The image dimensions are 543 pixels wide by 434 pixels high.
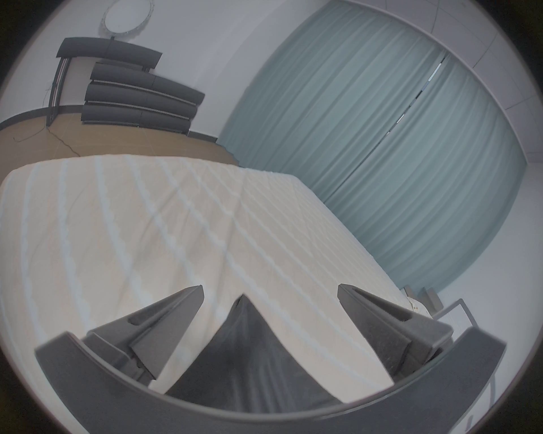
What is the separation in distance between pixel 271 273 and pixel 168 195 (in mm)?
259

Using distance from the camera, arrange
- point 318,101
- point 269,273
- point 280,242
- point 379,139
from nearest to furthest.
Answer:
1. point 269,273
2. point 280,242
3. point 379,139
4. point 318,101

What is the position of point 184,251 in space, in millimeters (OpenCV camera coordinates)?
(-133, 53, 204)

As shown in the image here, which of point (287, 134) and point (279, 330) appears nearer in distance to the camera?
point (279, 330)

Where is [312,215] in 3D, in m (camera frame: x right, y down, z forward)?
(0.209, -0.007, 0.718)

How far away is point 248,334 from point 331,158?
56.94 inches

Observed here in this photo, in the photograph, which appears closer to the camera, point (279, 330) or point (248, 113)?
point (279, 330)

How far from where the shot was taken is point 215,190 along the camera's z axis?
36.9 cm

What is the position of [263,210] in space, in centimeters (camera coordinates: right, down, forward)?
(-2.2, -1.9, 44.7)

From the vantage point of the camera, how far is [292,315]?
0.237 meters

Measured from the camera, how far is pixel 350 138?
1.144 meters

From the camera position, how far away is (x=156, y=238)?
0.608 feet

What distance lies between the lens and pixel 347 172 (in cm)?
122.7

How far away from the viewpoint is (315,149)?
132.5 centimetres

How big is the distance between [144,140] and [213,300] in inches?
58.79

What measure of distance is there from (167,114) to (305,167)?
1.577m

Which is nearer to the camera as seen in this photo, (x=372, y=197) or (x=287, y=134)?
(x=372, y=197)

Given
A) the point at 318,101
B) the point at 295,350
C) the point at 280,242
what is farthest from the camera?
the point at 318,101

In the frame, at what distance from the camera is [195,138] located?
158.7cm

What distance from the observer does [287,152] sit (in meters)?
1.464

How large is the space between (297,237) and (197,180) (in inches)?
13.01

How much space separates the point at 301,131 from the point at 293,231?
128.9 centimetres

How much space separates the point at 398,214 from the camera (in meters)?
1.074
